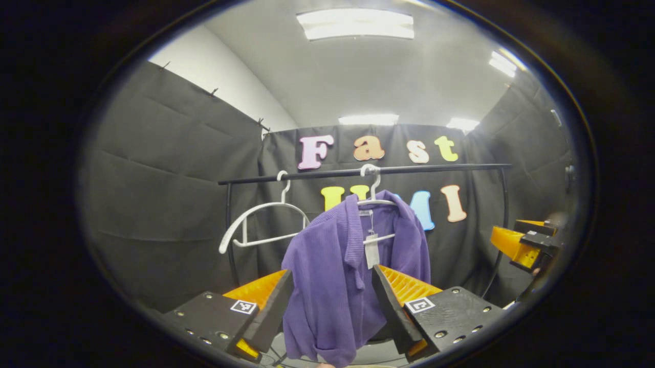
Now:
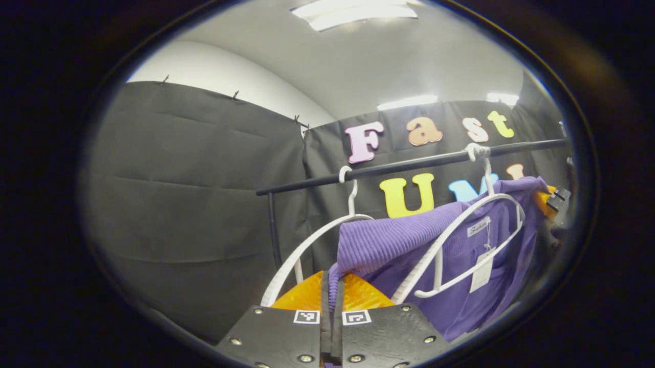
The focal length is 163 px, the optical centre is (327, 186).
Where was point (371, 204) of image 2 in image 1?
[311, 206]
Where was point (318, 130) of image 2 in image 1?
[276, 135]
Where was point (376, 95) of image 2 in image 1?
[341, 109]
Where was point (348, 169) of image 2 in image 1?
[285, 172]
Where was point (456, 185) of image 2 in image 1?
hidden
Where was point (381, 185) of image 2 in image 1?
[323, 191]
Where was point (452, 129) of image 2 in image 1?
[395, 149]
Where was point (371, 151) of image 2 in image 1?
[318, 160]
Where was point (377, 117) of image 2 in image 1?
[331, 131]
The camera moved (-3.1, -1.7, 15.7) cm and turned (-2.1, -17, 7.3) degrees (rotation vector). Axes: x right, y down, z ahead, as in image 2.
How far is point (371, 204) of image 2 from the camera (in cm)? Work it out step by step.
Match in image 1: (311, 206)
Lens distortion: small
With the camera's turn undone = (311, 206) rotated by (2.1, 17, -7.3) degrees = (362, 199)
Parallax in x = 362 - 371 = -9 px, too small to triangulate
Depth by eye ~ 94.5 cm
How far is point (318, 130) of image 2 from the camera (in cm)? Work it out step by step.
Match in image 1: (276, 135)
Lens distortion: too large to triangulate
Depth by eye ~ 129.1 cm
